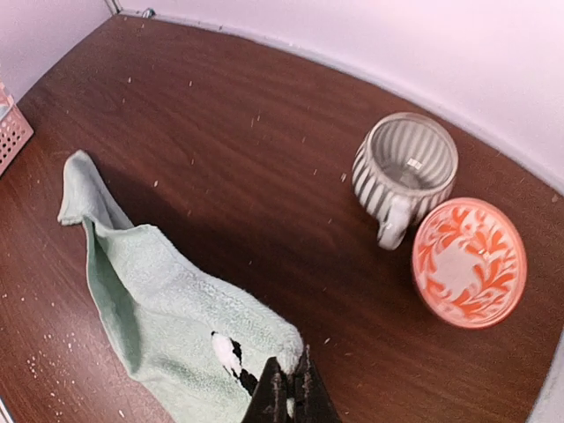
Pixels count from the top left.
> How far is pixel x=175, y=300 from where the picture was taken?
It's roughly 7.6 in from the lens.
> Guess how far pixel x=137, y=256 is from the lens.
Looks like 8.5 in.
> How far away from the viewer does pixel x=441, y=285 sit?
Close to 9.9 in.
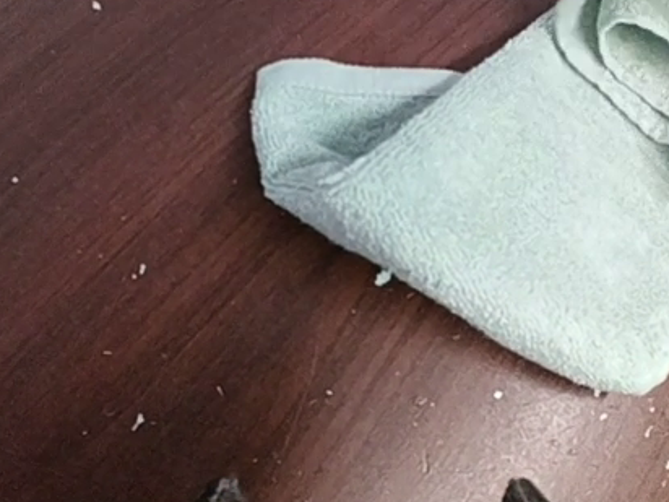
> How far is pixel x=656, y=213 from where the picture was taken?
It's roughly 8.3 in from the lens.
> Guess how far pixel x=106, y=449 is from the lens.
Looks like 5.9 in.
> How far away from the viewer does pixel x=41, y=450 sit?
Close to 5.8 in.
